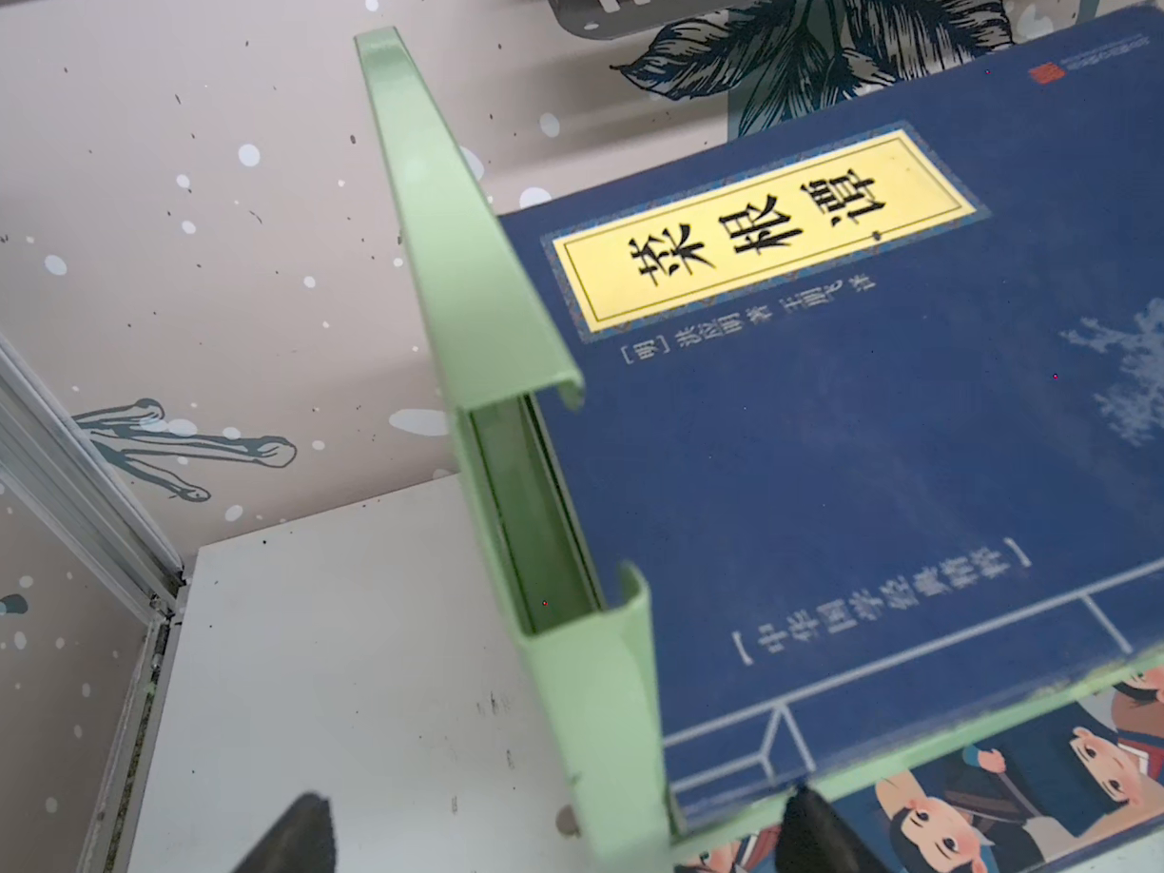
[INFO] the cartoon-cover book at pixel (1084, 777) z-depth (metres): 0.21
[INFO] direct distance the top navy book at pixel (1021, 349)–the yellow label at pixel (869, 194) (metres): 0.05
[INFO] length (the yellow label at pixel (869, 194)) (metres): 0.09
[INFO] farthest of the top navy book at pixel (1021, 349) and the yellow label at pixel (869, 194): yellow label
